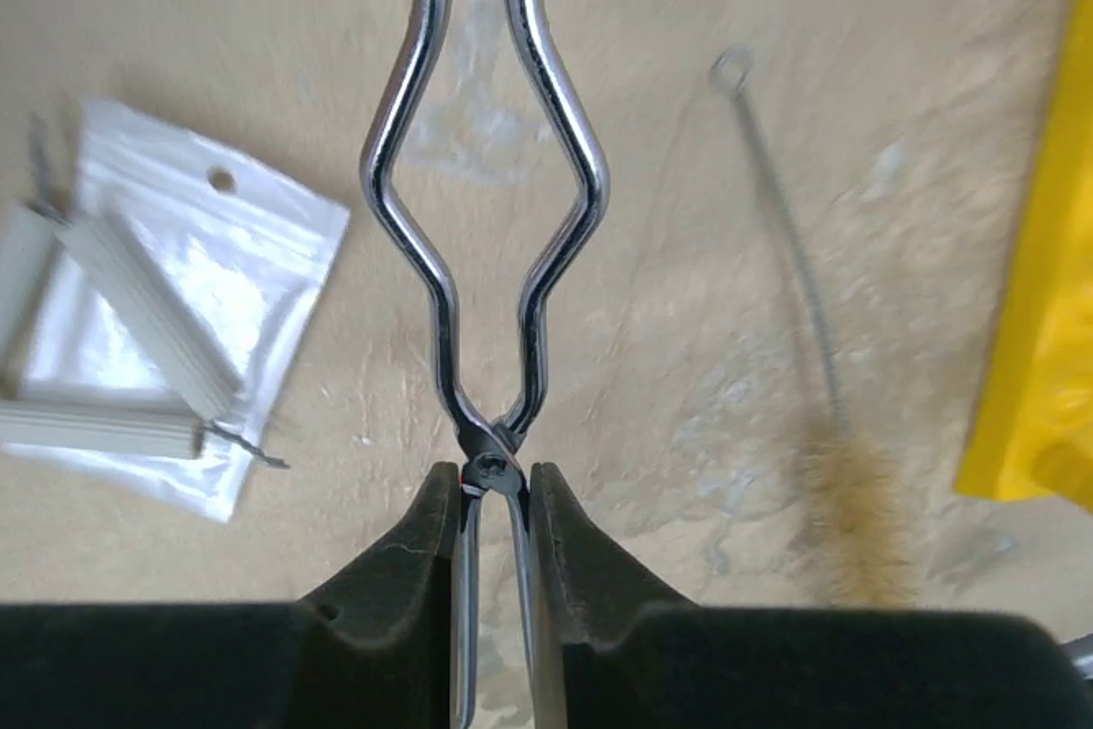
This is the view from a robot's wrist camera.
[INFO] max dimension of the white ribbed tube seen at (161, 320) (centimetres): 5.6
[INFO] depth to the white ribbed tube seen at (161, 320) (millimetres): 174
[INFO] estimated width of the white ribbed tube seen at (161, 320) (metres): 0.015
